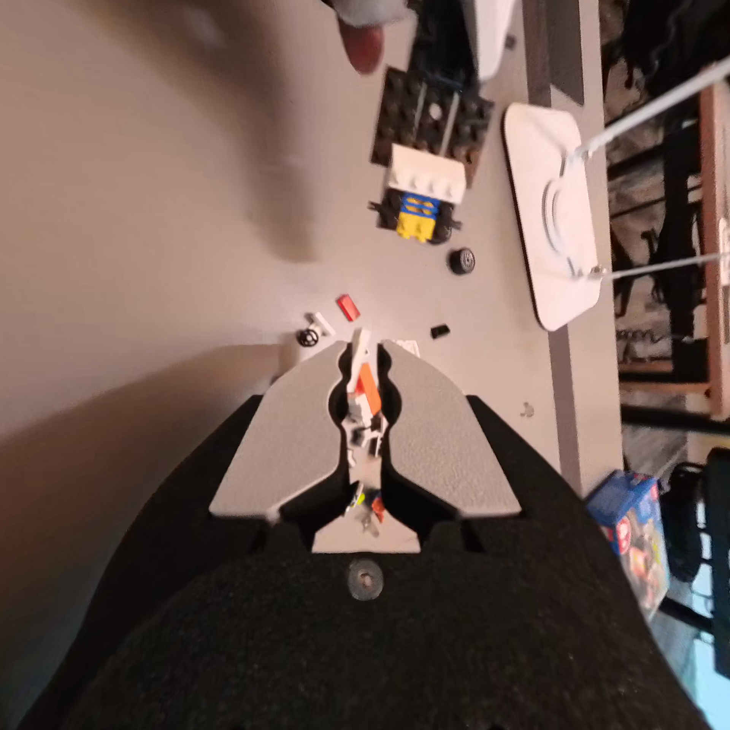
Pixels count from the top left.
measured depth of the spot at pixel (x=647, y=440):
268.0 centimeters.
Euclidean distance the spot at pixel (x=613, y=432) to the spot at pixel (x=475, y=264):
37.4 centimeters.
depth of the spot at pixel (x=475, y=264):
25.5 centimeters.
